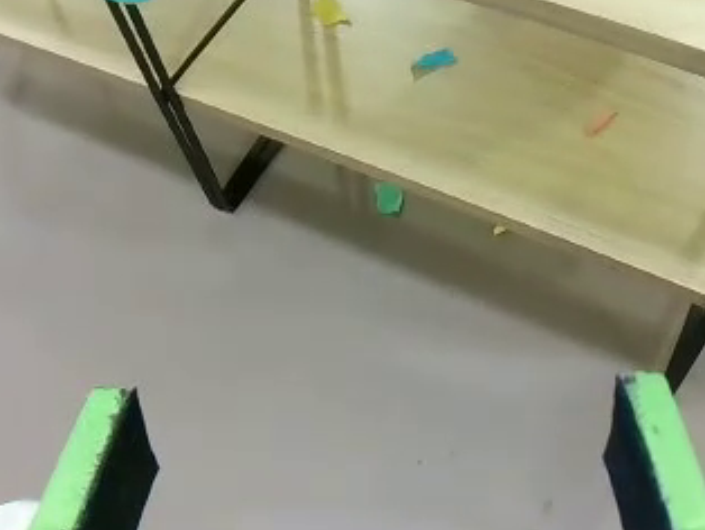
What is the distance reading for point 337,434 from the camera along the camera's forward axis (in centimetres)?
59.8

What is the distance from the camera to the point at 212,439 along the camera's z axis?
0.610m

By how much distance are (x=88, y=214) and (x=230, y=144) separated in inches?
5.81

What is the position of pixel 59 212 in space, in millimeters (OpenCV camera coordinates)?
(-277, -47, 733)

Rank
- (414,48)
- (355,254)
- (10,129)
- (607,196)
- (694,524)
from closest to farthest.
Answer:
(694,524) < (607,196) < (414,48) < (355,254) < (10,129)

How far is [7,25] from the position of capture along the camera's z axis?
0.637 meters

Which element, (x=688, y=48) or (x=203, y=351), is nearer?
(x=688, y=48)

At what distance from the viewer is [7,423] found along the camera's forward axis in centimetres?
63.7

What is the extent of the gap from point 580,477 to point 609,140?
9.42 inches

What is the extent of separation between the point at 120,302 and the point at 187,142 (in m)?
0.157

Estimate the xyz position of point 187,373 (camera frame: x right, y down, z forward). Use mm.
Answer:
(-132, 88, 639)

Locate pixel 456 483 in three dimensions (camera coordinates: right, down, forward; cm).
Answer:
(7.5, 15.8, 56.7)

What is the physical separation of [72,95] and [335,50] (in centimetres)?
37.0

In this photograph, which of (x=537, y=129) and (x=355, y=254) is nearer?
(x=537, y=129)

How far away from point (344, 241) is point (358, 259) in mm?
22

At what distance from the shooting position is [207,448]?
60.7cm

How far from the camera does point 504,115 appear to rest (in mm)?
512

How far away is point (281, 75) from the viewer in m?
0.559

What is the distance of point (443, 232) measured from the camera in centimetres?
66.4

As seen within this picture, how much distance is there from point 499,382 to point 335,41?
0.914ft

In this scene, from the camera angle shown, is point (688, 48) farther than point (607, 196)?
No

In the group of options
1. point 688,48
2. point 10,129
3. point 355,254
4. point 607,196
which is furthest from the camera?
point 10,129

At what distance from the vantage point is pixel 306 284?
66.1 centimetres
